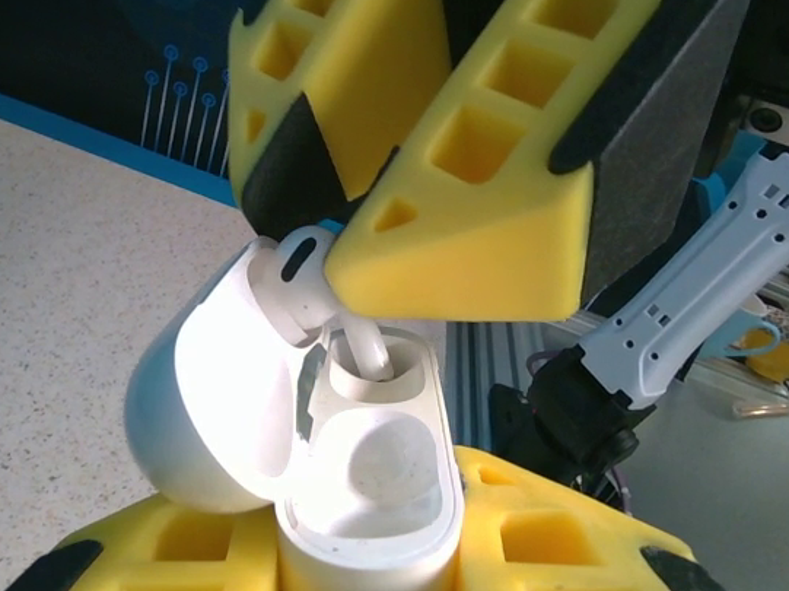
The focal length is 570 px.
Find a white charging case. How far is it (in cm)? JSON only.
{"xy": [245, 420], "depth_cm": 7.0}
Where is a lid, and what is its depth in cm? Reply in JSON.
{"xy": [238, 369], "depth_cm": 7.3}
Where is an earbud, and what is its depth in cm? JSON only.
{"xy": [293, 279], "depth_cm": 8.4}
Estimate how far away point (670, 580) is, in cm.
6.1
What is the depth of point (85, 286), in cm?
52.3
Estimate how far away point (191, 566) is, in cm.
6.4
